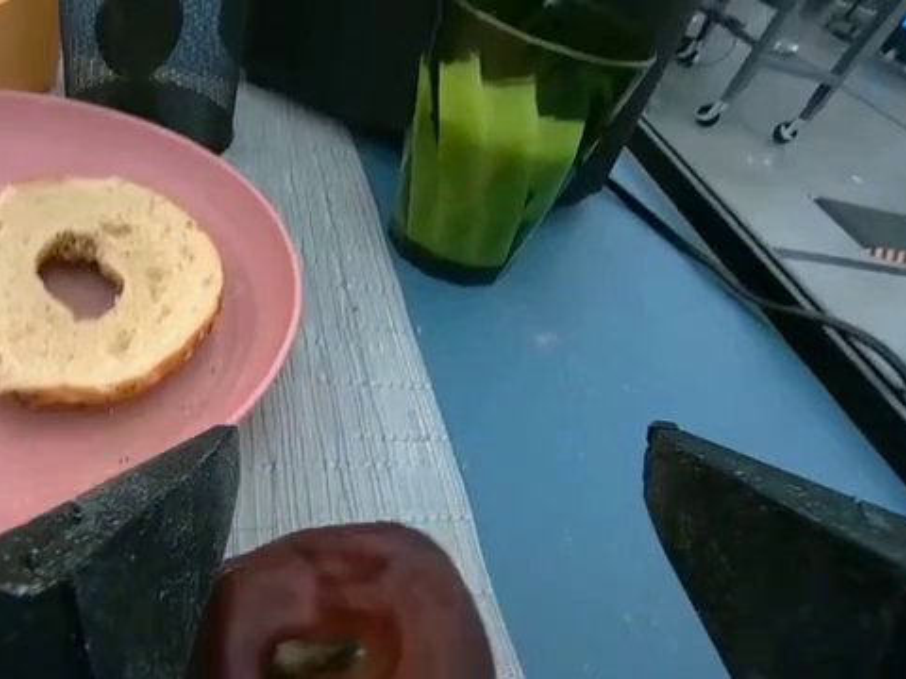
> How far are you from the bagel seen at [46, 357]? Measure from the fingertips.
[A] 7.5 inches
[B] 3.3 inches
[C] 2.1 inches
[D] 4.9 inches
[D]
> Need to align with the green cup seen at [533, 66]: what's my horizontal and vertical correction?
[A] right by 1.8 inches, then up by 2.9 inches
[B] left by 1.8 inches, then up by 2.9 inches
[C] left by 1.8 inches, then down by 2.9 inches
[D] right by 1.8 inches, then down by 2.9 inches
[A]
> How far away along the pointing direction is the green cup from the gripper fingertips?
[A] 27.1 inches
[B] 12.3 inches
[C] 2.6 inches
[D] 5.6 inches
[D]
